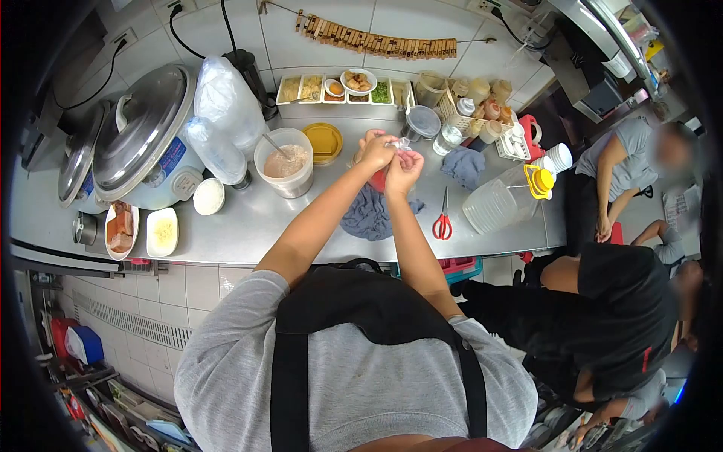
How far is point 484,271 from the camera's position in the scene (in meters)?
1.50

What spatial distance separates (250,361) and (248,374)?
0.040ft

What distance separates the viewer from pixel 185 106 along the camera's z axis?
37.1 centimetres

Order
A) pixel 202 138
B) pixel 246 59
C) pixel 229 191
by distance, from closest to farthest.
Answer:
pixel 202 138, pixel 246 59, pixel 229 191

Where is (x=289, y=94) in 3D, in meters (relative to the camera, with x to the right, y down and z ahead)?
(-0.238, -0.410, 0.608)

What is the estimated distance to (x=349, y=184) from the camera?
41.9 centimetres

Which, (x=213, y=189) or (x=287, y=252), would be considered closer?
(x=287, y=252)

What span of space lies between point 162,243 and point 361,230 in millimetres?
633

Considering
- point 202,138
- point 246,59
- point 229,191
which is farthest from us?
point 229,191

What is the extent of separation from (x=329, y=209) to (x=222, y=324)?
0.857ft

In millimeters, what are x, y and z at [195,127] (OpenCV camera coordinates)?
(-328, -190, 325)

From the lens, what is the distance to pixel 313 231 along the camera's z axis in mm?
371

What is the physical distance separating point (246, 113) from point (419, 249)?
20.19 inches

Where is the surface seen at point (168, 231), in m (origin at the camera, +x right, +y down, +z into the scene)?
(-0.620, 0.015, 0.529)

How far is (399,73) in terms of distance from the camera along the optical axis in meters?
0.64

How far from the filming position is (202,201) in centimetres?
52.3

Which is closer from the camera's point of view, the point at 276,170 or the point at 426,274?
the point at 426,274

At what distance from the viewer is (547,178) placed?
409 millimetres

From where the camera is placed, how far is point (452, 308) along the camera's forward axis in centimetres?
33.9

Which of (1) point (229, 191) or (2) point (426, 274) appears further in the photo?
(1) point (229, 191)

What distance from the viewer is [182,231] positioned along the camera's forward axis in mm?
546

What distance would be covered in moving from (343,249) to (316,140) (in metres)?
0.34

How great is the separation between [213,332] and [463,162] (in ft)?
2.53
